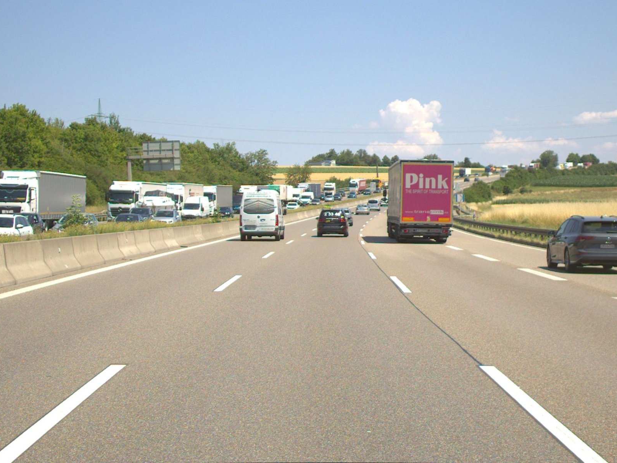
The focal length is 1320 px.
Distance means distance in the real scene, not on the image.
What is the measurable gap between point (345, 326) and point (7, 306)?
19.1 ft

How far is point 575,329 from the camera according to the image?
673 inches

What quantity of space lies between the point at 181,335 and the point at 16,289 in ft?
29.1

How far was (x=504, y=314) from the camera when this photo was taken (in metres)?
19.4

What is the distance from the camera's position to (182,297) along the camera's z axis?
22.5 metres

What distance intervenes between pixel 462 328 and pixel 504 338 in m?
1.36

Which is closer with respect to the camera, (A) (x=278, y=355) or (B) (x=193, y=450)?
(B) (x=193, y=450)

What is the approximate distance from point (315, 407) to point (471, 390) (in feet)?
5.52

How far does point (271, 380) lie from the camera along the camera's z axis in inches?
465

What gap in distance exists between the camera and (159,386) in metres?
11.4

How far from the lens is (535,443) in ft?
28.3

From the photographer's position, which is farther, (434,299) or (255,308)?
(434,299)

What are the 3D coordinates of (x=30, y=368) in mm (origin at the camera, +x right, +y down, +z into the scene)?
(-2614, 1282, 12461)

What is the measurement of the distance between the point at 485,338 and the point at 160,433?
7.43 m

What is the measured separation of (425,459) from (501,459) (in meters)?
0.48

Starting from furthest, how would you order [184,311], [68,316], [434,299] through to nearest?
[434,299] > [184,311] > [68,316]

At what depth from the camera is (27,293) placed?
23.5 m

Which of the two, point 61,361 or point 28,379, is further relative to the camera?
point 61,361

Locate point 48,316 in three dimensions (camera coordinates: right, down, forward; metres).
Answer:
(-3.57, 1.16, 18.23)

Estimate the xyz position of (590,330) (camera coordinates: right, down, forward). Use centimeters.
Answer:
(367, 127, 1711)

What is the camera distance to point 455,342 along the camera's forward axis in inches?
605

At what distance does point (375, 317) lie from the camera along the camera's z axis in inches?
740

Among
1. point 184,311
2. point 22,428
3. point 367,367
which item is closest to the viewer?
point 22,428
